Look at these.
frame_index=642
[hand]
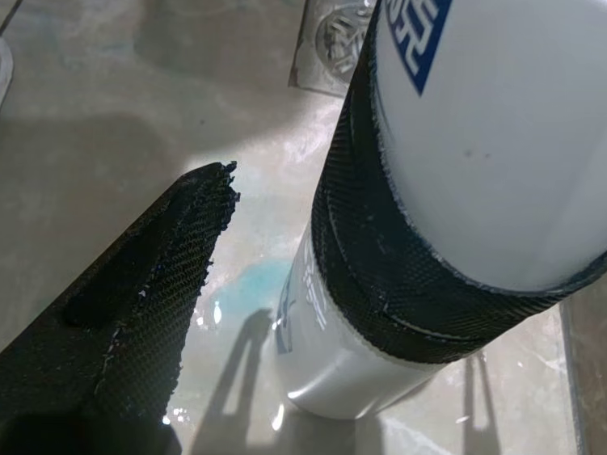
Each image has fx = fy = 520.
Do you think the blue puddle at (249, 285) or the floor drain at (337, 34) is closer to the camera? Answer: the blue puddle
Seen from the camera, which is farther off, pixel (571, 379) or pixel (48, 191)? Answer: pixel (48, 191)
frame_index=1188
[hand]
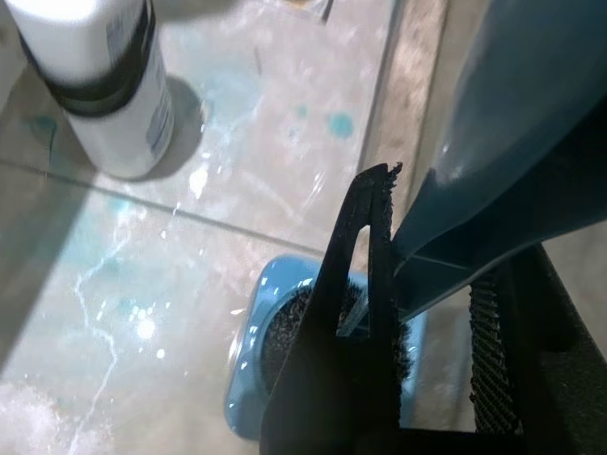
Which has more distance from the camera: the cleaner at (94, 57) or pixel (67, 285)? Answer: pixel (67, 285)
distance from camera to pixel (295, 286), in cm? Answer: 29.6 cm
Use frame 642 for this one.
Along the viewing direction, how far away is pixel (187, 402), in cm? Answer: 24.6 cm
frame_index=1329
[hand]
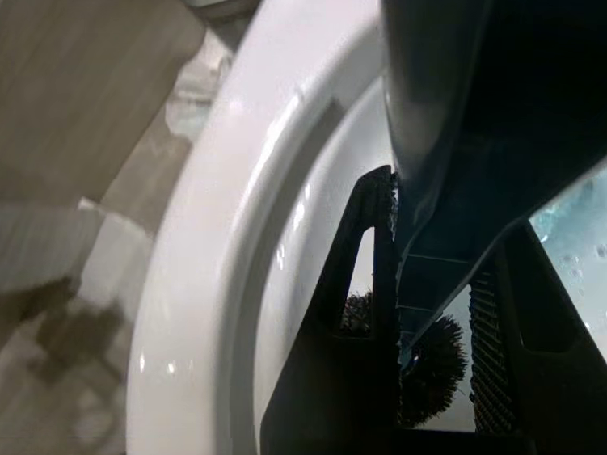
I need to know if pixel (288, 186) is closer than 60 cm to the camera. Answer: yes
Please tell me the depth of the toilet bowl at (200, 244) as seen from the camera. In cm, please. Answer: 27.4 cm
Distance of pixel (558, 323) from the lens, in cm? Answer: 7.9 cm
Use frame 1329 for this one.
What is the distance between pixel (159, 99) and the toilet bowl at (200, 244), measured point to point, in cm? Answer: 56.1 cm
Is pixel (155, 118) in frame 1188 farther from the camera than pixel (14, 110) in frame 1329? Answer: no
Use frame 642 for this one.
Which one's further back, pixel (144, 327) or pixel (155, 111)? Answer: pixel (155, 111)
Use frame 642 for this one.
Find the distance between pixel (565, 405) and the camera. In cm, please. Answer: 25.6 cm
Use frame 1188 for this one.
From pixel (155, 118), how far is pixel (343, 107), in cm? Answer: 19.6 cm
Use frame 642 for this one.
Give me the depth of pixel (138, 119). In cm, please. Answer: 32.0 cm
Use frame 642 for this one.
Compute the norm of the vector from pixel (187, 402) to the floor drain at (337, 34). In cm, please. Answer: 26.2 cm
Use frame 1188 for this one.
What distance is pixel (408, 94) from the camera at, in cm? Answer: 47.5 cm
